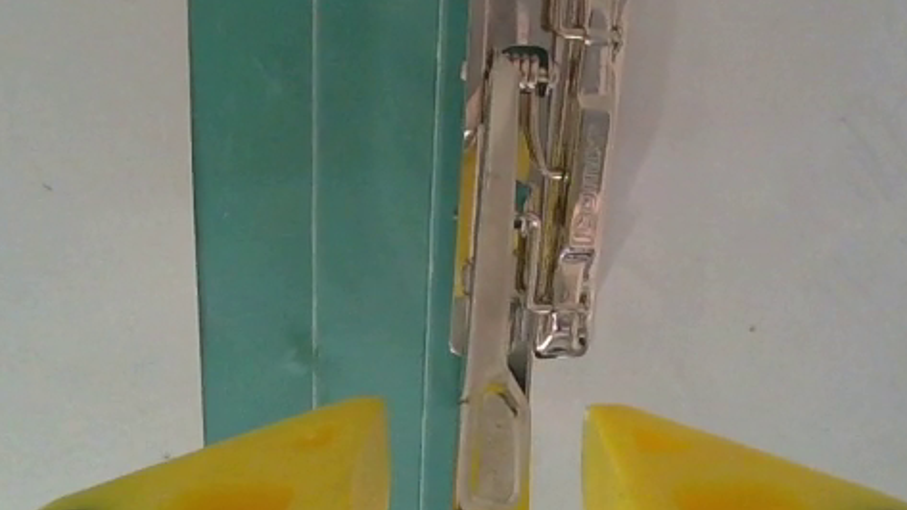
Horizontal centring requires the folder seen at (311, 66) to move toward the right.
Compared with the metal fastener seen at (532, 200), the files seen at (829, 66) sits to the right in the photo.
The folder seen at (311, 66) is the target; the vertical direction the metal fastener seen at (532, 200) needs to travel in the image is up.
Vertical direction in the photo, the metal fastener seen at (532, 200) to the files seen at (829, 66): up.
